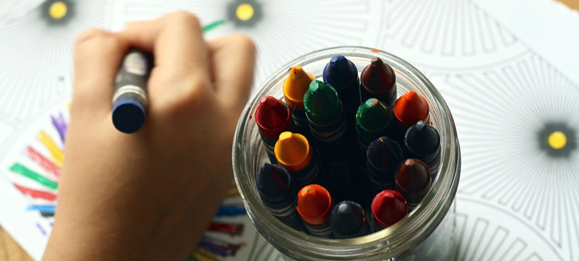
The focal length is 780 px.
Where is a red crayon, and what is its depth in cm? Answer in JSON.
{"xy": [272, 123], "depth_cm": 21.1}
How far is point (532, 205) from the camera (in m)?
0.253
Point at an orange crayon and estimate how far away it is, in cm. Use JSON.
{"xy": [297, 97], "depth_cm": 21.3}
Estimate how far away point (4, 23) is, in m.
0.327
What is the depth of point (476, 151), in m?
0.264
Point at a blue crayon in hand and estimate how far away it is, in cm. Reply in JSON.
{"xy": [131, 91], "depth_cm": 26.4}
